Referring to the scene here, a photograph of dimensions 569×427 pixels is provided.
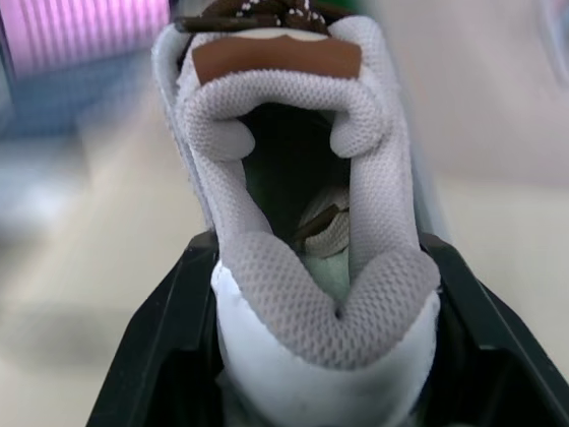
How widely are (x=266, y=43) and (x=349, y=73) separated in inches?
0.56

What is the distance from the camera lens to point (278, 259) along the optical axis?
0.06 m

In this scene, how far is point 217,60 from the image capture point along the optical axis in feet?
0.22

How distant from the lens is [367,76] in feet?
0.22

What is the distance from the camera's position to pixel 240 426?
0.06m

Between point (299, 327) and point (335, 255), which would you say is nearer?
point (299, 327)

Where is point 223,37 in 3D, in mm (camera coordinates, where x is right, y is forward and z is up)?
(-11, 69, 30)

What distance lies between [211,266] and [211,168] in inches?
0.67

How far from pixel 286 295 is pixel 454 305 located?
2.6 cm

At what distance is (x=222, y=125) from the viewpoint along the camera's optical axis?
68mm

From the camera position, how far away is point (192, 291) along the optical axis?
0.06 meters

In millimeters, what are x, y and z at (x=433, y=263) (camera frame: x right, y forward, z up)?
(24, 66, -8)

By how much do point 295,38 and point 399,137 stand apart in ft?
0.08

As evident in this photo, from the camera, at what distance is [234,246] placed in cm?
6.3

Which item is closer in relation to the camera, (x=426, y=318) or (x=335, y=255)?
(x=426, y=318)

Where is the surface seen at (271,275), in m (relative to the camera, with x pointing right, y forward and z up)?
(-0.002, 0.058, -0.009)

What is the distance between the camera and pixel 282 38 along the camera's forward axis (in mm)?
66

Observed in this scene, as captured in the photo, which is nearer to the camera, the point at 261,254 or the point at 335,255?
the point at 261,254

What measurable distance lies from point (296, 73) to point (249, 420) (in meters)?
0.06

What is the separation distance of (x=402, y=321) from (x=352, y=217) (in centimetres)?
2.1

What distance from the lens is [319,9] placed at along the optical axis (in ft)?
0.26
